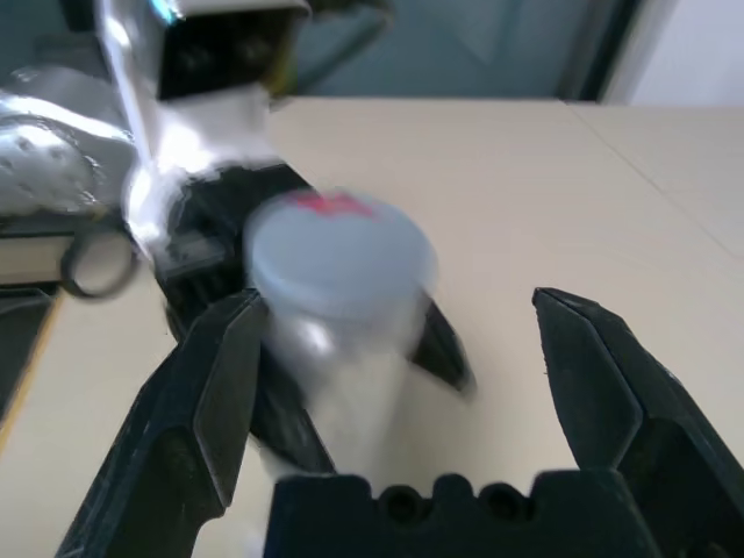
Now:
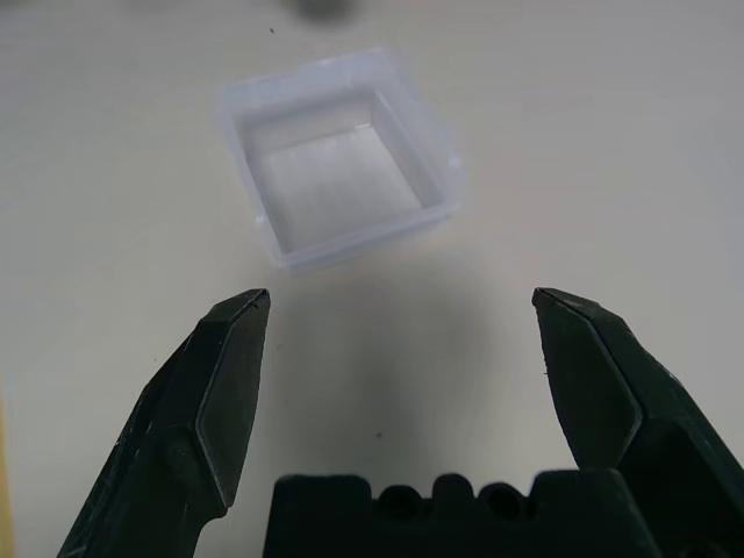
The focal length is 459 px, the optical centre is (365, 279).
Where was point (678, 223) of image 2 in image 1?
out of view
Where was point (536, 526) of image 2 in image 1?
on the gripper
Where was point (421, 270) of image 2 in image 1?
out of view
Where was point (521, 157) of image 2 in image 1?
out of view
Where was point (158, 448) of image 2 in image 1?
on the gripper
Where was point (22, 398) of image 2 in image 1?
out of view
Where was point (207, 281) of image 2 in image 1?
out of view
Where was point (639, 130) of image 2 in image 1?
out of view
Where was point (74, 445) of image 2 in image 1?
out of view
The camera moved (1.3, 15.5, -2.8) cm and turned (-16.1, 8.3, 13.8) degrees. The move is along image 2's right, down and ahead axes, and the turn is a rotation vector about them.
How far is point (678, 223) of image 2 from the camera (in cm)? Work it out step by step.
Same point in image 1: out of view, so can't triangulate
Depth: about 25.4 cm
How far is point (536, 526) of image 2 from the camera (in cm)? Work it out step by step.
Same point in image 1: it moves with the camera, so can't triangulate
Depth: about 5.7 cm
